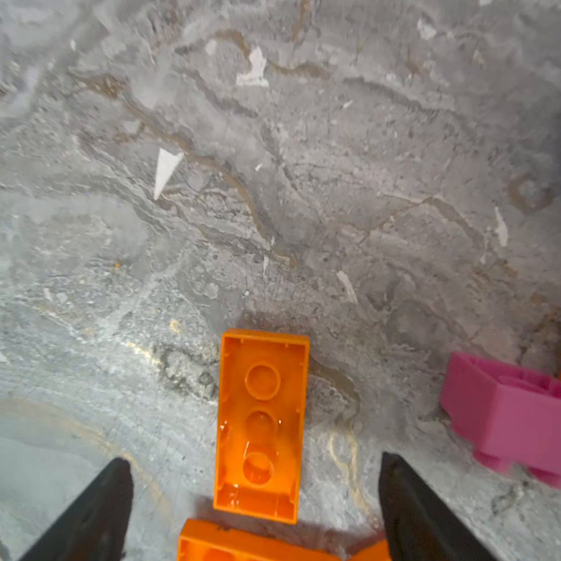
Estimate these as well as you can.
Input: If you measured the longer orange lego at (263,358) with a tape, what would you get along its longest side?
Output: 67 mm
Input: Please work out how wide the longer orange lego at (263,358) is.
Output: 32 mm
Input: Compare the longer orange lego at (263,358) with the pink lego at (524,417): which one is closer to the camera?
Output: The pink lego
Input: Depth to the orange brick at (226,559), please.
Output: 136 mm
